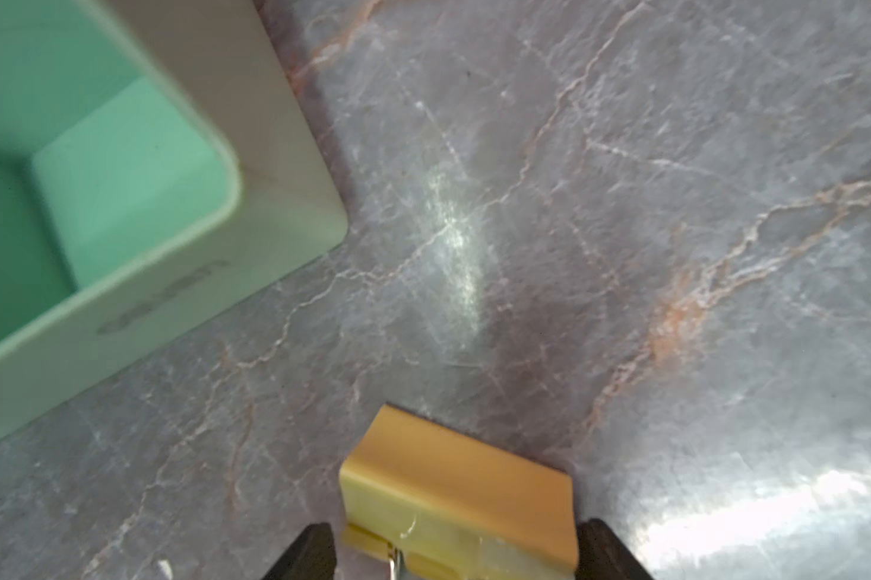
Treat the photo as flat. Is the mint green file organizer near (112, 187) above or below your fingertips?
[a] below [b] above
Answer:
[b] above
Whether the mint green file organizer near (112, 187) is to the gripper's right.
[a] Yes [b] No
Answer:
[b] No
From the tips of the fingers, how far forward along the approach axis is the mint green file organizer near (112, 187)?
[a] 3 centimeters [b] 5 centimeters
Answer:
[b] 5 centimeters
